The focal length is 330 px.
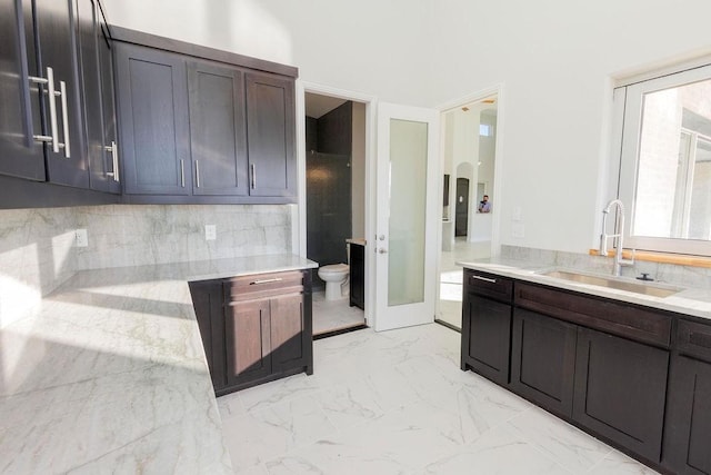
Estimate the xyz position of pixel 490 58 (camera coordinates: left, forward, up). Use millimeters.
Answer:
(-1216, 2955, 1612)

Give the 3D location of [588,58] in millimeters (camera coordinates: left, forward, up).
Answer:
(-1618, 2279, 1243)

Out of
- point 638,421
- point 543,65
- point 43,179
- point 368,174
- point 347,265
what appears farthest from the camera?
point 347,265

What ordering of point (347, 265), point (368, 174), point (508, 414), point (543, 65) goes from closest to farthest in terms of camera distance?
point (508, 414)
point (543, 65)
point (368, 174)
point (347, 265)

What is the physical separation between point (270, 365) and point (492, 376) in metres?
1.65

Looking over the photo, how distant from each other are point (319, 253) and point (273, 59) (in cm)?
266

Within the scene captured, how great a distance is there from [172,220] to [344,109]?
3163mm

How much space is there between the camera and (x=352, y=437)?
1.92 m

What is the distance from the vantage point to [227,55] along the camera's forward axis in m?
2.32

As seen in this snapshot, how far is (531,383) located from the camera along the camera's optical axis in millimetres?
2172

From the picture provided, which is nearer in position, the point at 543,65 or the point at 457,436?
the point at 457,436

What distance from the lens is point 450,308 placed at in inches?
164

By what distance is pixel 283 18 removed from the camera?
287 cm

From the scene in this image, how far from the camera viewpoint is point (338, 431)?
1979 mm

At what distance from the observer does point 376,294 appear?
3.47 metres

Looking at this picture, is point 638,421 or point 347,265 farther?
point 347,265

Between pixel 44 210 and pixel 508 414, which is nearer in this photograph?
pixel 44 210

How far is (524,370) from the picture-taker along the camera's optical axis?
221 cm

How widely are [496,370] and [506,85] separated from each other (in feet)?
7.69

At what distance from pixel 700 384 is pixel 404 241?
248 cm

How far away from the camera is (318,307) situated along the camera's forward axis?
4164 mm

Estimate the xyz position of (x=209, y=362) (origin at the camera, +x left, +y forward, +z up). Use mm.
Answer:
(974, 2186, -829)

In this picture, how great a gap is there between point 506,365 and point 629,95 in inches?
79.3
